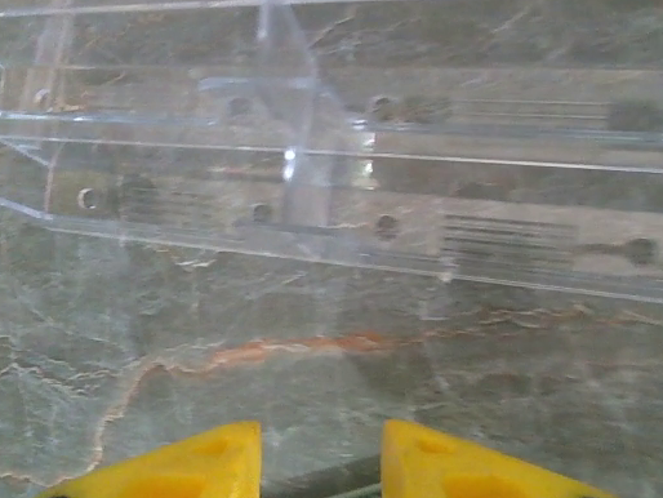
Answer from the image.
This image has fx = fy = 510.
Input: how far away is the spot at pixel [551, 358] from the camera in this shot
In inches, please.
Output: 4.9 in
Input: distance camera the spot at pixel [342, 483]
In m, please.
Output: 0.136 m
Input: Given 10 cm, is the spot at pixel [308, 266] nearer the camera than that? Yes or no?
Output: No
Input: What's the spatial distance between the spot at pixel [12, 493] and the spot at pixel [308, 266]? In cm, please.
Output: 13.0 cm
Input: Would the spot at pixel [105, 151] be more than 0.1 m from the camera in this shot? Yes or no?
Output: Yes
